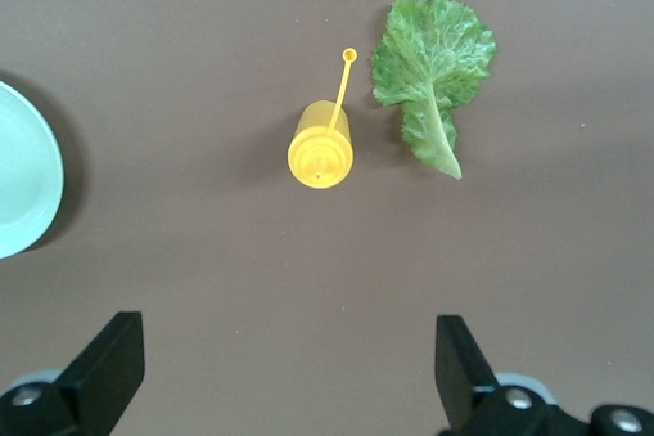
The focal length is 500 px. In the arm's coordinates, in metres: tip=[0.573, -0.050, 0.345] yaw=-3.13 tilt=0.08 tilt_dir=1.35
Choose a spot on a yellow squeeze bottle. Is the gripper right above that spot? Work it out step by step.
Yellow squeeze bottle: at (319, 156)
Going straight down, the gripper lands at: (313, 177)
Offset right in the image ~ 0.004 m
Offset up in the image ~ 0.016 m
Image right, in the arm's axes = (cos(yaw), sin(yaw)) = (cos(-3.13), sin(-3.13)) = (-1.000, -0.012)
Image up, in the arm's axes = (-sin(yaw), cos(yaw)) = (0.012, -1.000)
Move = offset right * image right + offset up * image up = 0.004 * (-1.000, -0.012) + 0.016 * (0.012, -1.000) = (-0.004, -0.016) m
Goal = tip + move = (0.573, -0.050) + (-0.004, -0.016) = (0.569, -0.066) m
Length of the move = sqrt((-0.004)**2 + (-0.016)**2) = 0.016 m
Lined up (within 0.02 m)? 0.016 < 0.02, so yes
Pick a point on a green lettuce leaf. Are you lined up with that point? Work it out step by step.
Green lettuce leaf: at (433, 53)
Going straight down, the gripper lands at: (313, 177)
Offset right in the image ~ 0.110 m
Offset up in the image ~ 0.084 m
Image right, in the arm's axes = (cos(yaw), sin(yaw)) = (cos(-3.13), sin(-3.13)) = (-1.000, -0.012)
Image up, in the arm's axes = (-sin(yaw), cos(yaw)) = (0.012, -1.000)
Move = offset right * image right + offset up * image up = 0.110 * (-1.000, -0.012) + 0.084 * (0.012, -1.000) = (-0.109, -0.085) m
Goal = tip + move = (0.573, -0.050) + (-0.109, -0.085) = (0.464, -0.135) m
Length of the move = sqrt((-0.109)**2 + (-0.085)**2) = 0.138 m
Lined up (within 0.02 m)? 0.138 >= 0.02, so no
